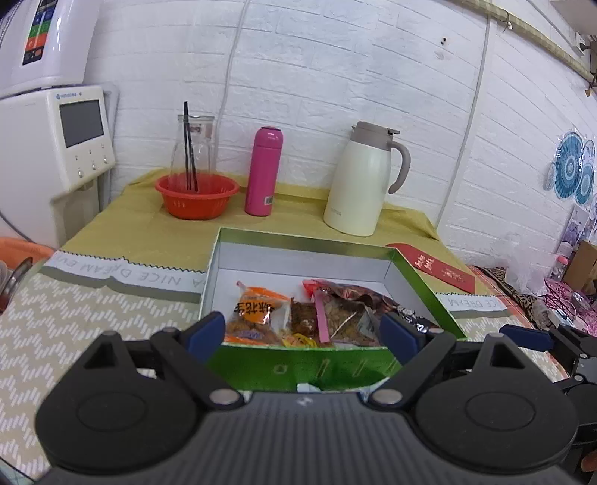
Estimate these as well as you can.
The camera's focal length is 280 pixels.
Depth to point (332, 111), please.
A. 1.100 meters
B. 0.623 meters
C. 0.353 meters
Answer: B
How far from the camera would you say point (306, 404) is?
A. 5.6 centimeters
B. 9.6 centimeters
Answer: A
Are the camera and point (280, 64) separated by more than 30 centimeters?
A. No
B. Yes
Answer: B
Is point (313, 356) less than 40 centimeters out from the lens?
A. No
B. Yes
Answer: B
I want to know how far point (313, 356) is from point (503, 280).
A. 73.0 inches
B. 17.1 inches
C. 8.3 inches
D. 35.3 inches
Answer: D
